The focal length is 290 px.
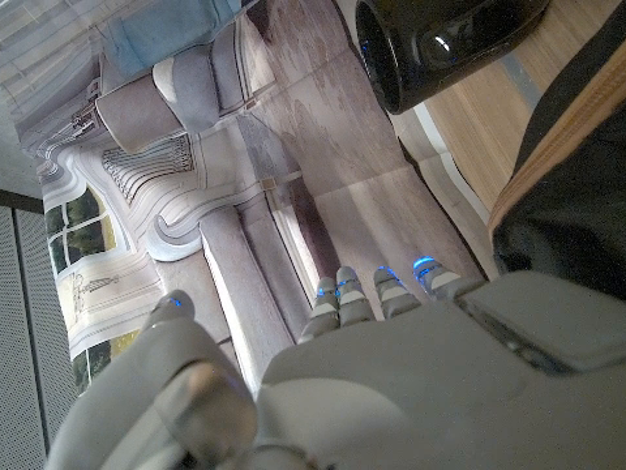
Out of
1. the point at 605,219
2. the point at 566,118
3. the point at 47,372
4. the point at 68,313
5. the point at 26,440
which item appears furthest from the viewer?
the point at 47,372

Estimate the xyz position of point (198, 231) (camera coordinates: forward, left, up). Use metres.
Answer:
(0.477, 0.197, 0.005)

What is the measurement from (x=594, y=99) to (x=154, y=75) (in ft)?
2.31

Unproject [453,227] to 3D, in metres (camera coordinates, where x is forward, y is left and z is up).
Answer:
(0.431, -0.192, 0.008)

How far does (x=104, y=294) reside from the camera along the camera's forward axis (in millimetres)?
578

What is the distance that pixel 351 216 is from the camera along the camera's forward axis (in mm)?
440

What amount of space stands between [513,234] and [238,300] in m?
0.38

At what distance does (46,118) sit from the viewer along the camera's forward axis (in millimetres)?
700

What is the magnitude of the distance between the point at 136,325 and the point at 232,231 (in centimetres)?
31.6

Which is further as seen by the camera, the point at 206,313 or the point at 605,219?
the point at 206,313

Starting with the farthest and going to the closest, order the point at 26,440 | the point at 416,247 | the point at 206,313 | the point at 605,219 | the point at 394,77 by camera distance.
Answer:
the point at 26,440 > the point at 206,313 > the point at 416,247 > the point at 394,77 > the point at 605,219

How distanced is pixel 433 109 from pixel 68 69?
0.91m

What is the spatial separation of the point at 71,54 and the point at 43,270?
0.99m

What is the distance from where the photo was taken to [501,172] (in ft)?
1.24

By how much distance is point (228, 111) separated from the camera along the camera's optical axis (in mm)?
573

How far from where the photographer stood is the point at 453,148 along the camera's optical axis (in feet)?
1.53

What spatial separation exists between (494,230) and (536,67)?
15.1cm

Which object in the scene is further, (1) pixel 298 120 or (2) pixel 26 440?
(2) pixel 26 440

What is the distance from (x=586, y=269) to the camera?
18.2 cm

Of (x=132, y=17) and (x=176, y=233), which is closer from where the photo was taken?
(x=176, y=233)

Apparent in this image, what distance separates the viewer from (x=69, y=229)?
0.65 metres

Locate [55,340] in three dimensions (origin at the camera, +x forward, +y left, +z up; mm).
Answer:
(1141, 1147, -429)

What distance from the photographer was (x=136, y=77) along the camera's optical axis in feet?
2.06
